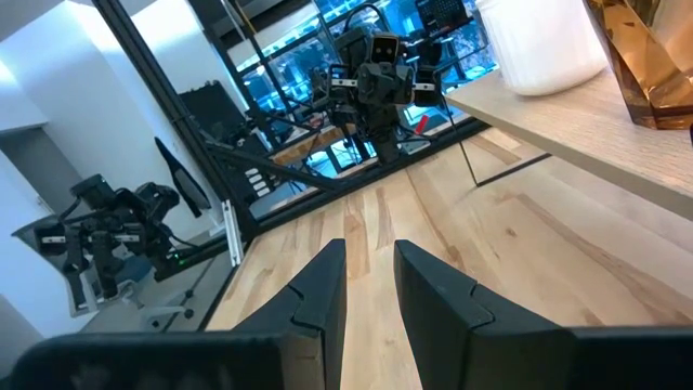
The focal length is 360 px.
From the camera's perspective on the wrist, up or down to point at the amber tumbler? Up.
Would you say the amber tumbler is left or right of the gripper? Right.
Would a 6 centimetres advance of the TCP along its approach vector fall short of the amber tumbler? Yes.
